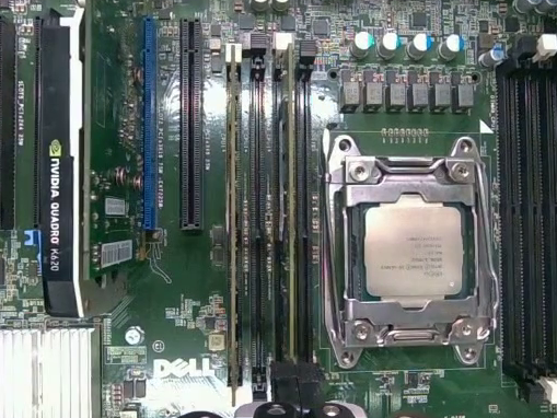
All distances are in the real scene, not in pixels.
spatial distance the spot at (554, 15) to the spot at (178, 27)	17.6cm.
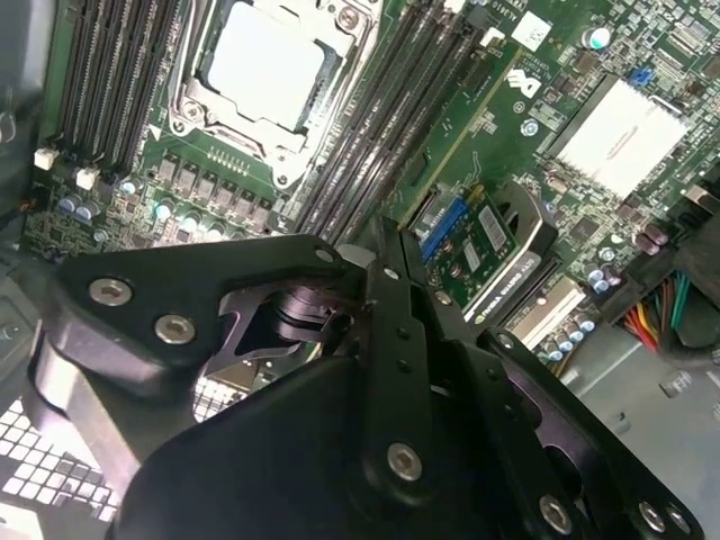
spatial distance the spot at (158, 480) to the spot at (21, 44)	22.2cm.
